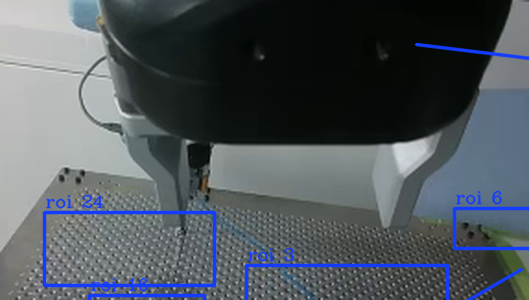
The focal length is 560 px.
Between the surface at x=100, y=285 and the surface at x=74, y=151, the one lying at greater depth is the surface at x=74, y=151.
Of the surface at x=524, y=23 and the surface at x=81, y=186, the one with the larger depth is the surface at x=524, y=23.
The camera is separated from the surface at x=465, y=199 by 3.9 feet.
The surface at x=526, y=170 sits 4.1 feet from the camera.
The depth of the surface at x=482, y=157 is 4.2 feet.
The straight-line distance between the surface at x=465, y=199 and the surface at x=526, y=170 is 0.6 feet.
